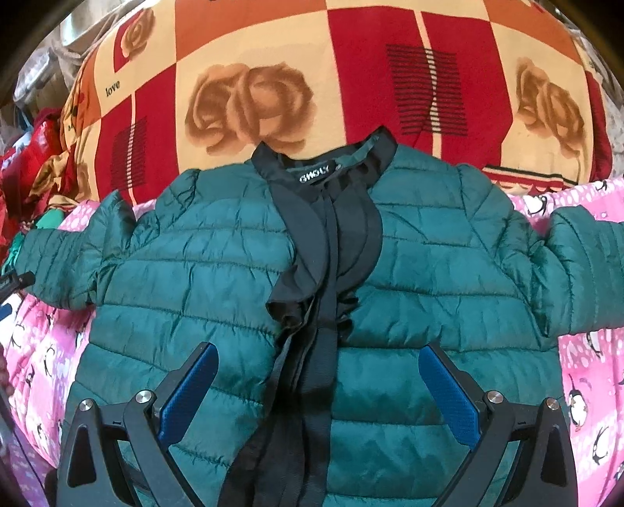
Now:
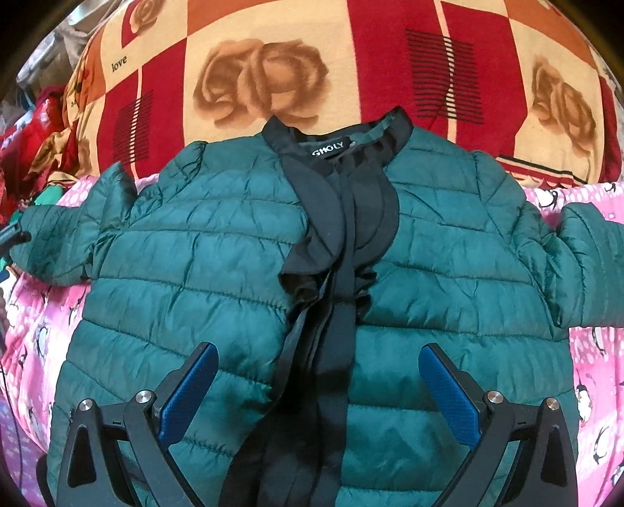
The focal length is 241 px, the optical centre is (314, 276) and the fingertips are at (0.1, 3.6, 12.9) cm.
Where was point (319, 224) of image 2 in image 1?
[304, 252]
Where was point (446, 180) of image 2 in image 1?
[430, 198]
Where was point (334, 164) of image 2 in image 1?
[319, 190]
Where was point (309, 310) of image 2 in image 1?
[293, 336]
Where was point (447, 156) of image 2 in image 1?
[431, 173]
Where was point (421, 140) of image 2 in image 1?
[405, 158]
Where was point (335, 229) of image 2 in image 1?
[319, 257]
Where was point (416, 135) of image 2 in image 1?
[401, 154]
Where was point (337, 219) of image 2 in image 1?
[321, 246]
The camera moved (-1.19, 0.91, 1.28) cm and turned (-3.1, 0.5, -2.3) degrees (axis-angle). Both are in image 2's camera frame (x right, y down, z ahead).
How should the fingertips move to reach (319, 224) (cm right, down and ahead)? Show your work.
In image 1: (304, 252)
Lens distortion: small
With the camera's turn undone = (304, 252) rotated by (3.1, -0.5, 2.3) degrees = (303, 238)
Parallax in x = 303 - 319 = -16 px
Pixels from centre = 303 - 314 = -11 px
Depth = (focal length · move right - pixels from centre · move ahead) / parallax = (241 · (-1.19) - (-11) · 1.28) / (-16) = (-286.79 - (-14.08)) / (-16) = -272.71 / (-16) = 17.0 cm
Right of the camera = (x - centre x) · depth / focal length = (319 - 314) · 17.0 / 241 = 0.4 cm
Down from the camera = (y - centre y) · depth / focal length = (224 - 276) · 17.0 / 241 = -3.7 cm
Offset = (right, down, depth) - fingertips = (0.4, -3.7, 17.0) - (0.1, 3.6, 12.9) = (0.3, -7.3, 4.1) cm
Between the fingers? no
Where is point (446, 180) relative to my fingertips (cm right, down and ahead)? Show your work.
In image 1: (430, 198)
Lens distortion: too large to triangulate
Estimated depth ≈ 21.0 cm
Right of the camera ≈ 13.8 cm
Down from the camera ≈ -10.0 cm
Offset = (right, down, depth) - fingertips = (13.8, -10.0, 21.0) - (0.1, 3.6, 12.9) = (13.7, -13.6, 8.1) cm
Between the fingers? no
